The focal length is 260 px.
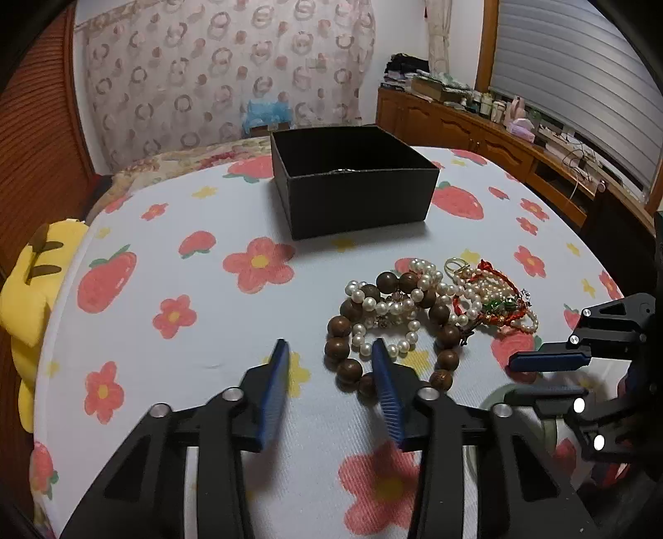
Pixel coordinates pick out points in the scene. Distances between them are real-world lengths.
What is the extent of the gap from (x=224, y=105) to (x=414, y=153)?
1.97 metres

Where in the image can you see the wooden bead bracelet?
(344, 344)

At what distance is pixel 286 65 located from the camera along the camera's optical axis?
1408 millimetres

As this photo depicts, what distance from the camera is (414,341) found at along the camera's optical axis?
0.14 meters

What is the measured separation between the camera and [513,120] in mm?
929

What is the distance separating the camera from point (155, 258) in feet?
0.61

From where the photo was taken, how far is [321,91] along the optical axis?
1.64 m

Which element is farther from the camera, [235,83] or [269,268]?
[235,83]

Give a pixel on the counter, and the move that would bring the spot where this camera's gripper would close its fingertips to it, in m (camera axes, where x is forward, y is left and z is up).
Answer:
(174, 373), offset (-0.005, 0.094, -0.020)

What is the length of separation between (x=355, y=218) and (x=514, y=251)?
0.17 m

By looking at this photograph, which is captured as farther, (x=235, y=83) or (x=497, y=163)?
(x=235, y=83)

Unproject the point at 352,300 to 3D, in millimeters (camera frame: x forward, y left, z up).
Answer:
(149, -13, -11)

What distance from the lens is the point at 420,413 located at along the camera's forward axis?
0.07 meters

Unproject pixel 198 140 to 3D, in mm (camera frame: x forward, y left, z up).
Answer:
(1585, 1047, 1114)

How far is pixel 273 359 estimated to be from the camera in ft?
0.34

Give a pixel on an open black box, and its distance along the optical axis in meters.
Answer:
(356, 183), 0.177 meters

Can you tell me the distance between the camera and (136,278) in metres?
0.17

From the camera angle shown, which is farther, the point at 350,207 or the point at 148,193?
the point at 148,193

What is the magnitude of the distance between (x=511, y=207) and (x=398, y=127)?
1.91m

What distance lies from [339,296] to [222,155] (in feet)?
3.90
